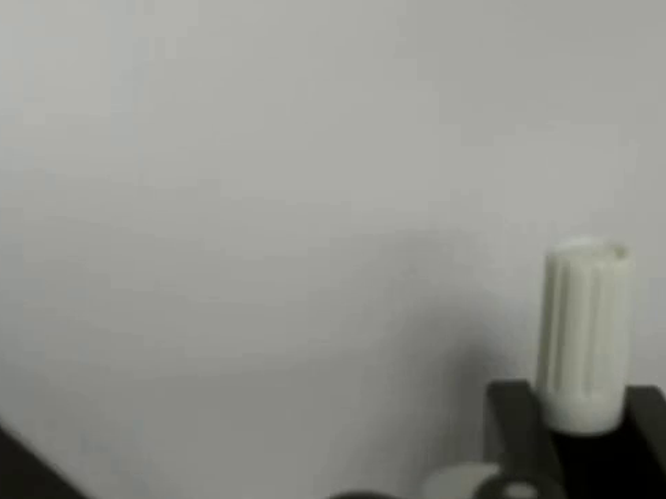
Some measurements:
Toward which side of the image, left or right, must the white cap @ 587,302 move to be horizontally centred? left
Looking at the gripper camera image, is the white cap @ 587,302 wider than 1 inch? no
